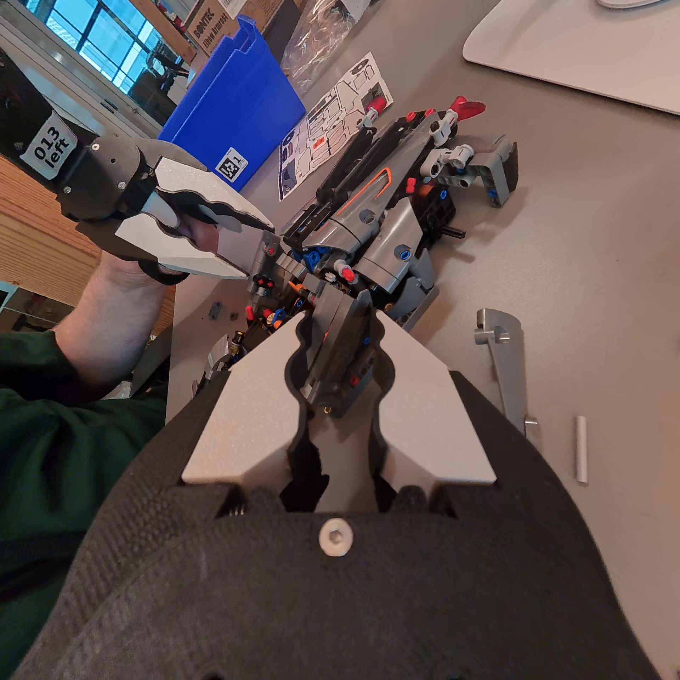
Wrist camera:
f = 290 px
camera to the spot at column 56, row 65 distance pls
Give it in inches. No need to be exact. 138
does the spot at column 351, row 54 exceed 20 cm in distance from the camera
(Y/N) Y.
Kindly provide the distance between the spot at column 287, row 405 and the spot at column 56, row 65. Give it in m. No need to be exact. 5.95
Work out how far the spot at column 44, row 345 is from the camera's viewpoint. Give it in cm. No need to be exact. 34
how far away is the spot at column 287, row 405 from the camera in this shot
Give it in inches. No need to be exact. 3
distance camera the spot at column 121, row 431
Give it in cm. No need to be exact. 30
